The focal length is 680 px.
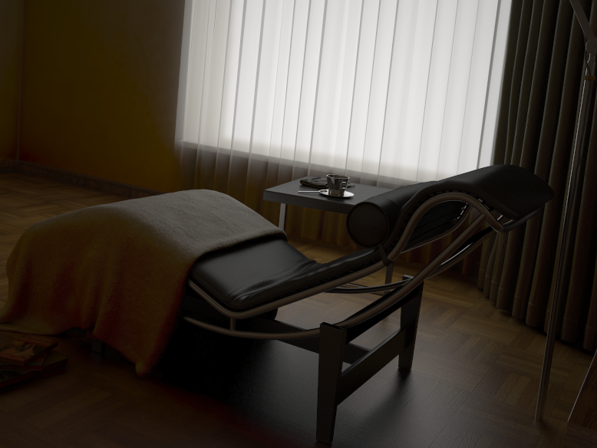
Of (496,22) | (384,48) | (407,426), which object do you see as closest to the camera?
(407,426)

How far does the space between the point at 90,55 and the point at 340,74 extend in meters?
2.09

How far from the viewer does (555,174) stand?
9.35 ft

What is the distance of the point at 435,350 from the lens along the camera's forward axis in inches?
106

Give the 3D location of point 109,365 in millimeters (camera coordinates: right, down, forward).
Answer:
(-631, 469, 2326)

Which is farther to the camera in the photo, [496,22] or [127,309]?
[496,22]

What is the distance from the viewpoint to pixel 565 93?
278cm

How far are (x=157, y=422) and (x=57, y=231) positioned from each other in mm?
826

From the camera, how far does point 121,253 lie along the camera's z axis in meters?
2.28

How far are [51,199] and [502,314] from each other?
3063 mm

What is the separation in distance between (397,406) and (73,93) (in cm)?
380

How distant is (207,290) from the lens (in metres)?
2.16

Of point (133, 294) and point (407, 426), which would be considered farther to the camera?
point (133, 294)

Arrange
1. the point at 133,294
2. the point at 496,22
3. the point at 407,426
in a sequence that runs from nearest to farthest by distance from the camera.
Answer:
1. the point at 407,426
2. the point at 133,294
3. the point at 496,22

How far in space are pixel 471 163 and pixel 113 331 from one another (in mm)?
2060

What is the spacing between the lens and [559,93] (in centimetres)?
285

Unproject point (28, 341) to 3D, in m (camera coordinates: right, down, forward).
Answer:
(-0.88, 0.38, 2.26)

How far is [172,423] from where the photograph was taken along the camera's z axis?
6.59ft

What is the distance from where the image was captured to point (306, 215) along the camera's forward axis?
4034mm

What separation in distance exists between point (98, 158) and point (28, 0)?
141 centimetres

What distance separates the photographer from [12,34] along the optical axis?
5168 millimetres

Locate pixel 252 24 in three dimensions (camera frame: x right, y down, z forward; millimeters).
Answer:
(-280, -1217, 4058)

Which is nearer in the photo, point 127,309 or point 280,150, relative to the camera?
point 127,309
